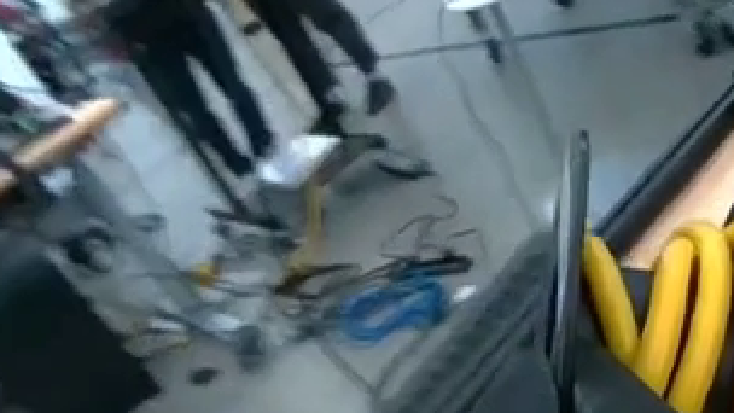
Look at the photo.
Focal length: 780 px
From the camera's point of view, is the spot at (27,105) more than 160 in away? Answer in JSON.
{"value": false}
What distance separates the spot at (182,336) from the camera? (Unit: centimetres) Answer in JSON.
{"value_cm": 263.1}
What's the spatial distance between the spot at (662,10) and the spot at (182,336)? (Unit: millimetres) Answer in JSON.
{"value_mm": 2172}
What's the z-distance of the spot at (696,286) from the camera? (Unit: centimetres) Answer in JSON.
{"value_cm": 10.4}
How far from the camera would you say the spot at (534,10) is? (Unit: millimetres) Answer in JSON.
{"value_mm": 3798}
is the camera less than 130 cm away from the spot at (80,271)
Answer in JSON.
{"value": false}
